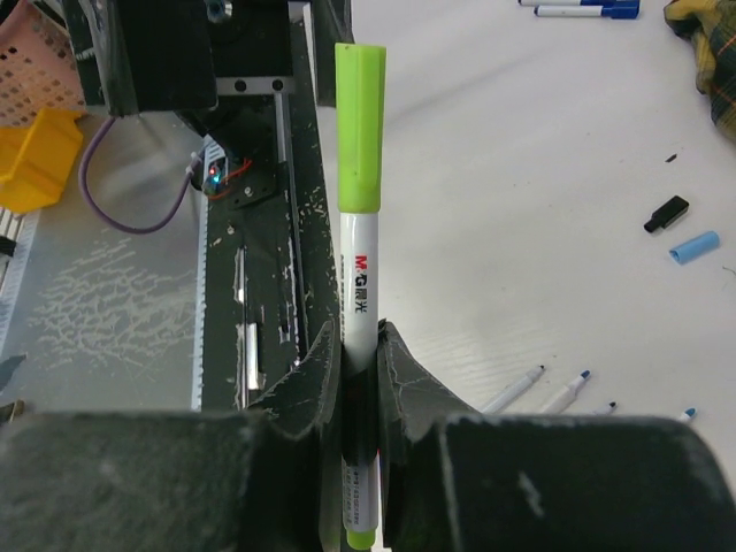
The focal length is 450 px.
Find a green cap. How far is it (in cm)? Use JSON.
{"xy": [359, 62], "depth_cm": 10.1}
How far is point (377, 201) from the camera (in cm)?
11.3
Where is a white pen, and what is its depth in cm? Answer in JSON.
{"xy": [518, 388], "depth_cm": 33.8}
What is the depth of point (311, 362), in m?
0.104
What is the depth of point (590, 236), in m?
0.371
